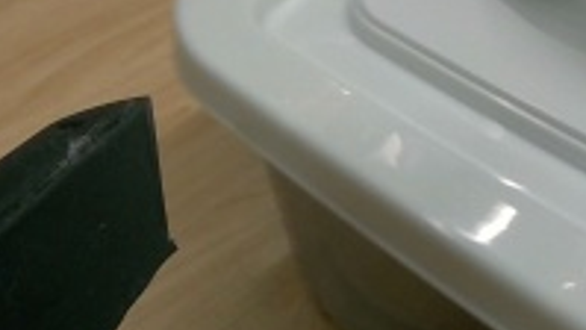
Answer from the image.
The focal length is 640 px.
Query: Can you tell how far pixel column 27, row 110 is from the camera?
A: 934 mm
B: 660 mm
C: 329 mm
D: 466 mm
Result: C: 329 mm
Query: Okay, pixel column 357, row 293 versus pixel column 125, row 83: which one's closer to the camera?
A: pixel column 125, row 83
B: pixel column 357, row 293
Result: B: pixel column 357, row 293
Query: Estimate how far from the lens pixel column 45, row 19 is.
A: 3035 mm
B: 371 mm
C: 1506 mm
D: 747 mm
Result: B: 371 mm
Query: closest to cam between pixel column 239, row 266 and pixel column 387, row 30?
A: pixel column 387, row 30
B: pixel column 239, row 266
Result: A: pixel column 387, row 30
